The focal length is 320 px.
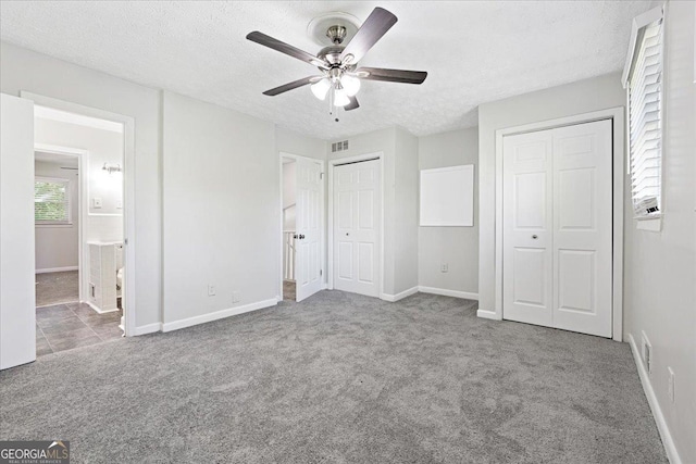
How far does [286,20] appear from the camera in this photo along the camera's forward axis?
211 centimetres

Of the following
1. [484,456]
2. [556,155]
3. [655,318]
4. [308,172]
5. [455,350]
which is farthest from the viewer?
[308,172]

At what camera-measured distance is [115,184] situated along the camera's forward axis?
15.3ft

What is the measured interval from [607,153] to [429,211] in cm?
237

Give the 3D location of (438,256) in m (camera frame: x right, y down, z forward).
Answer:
(1.41, 0.39, 4.93)

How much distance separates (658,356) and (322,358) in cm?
212

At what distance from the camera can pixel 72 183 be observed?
23.4 ft

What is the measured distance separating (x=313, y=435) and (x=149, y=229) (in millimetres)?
2588

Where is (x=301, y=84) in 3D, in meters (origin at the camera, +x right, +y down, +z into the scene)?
(-0.34, -1.09, 2.34)

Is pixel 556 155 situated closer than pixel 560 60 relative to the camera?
No

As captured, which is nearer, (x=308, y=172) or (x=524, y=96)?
(x=524, y=96)

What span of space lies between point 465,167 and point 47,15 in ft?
14.7

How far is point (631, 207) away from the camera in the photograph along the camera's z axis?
282 centimetres

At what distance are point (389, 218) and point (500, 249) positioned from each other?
1.53 metres

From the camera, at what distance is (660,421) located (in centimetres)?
165

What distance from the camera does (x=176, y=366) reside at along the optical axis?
7.98 ft

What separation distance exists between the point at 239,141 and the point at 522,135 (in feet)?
10.5

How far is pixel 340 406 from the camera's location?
1.90m

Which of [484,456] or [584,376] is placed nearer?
[484,456]

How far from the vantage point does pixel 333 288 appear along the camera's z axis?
5.17 m

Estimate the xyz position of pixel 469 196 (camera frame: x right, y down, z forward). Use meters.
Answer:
(1.76, -0.52, 4.62)

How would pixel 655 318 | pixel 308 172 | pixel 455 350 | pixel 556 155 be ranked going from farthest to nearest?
pixel 308 172 → pixel 556 155 → pixel 455 350 → pixel 655 318

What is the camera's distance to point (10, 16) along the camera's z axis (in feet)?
6.92
